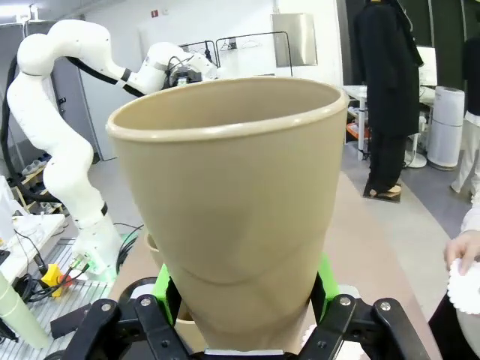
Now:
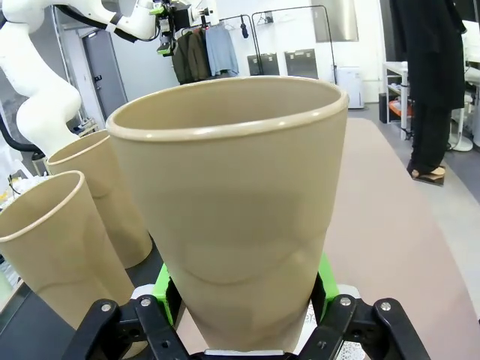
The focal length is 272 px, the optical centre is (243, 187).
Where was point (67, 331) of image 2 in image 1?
out of view
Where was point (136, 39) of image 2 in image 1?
[142, 94]
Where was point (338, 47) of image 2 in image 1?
[297, 71]
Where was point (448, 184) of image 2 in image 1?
[404, 201]
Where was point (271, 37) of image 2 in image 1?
[234, 63]
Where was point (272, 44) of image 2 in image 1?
[235, 69]
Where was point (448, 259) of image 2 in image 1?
[406, 280]
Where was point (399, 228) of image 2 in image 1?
[374, 263]
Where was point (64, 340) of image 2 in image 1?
out of view
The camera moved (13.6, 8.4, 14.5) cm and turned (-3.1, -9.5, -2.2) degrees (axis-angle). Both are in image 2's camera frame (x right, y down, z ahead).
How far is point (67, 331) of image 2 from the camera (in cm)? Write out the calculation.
Same point in image 1: out of view, so can't triangulate
Depth ≈ 22.4 cm
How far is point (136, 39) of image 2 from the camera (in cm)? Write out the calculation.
Same point in image 1: (142, 94)
Lens distortion: too large to triangulate
Depth ≈ 68.1 cm
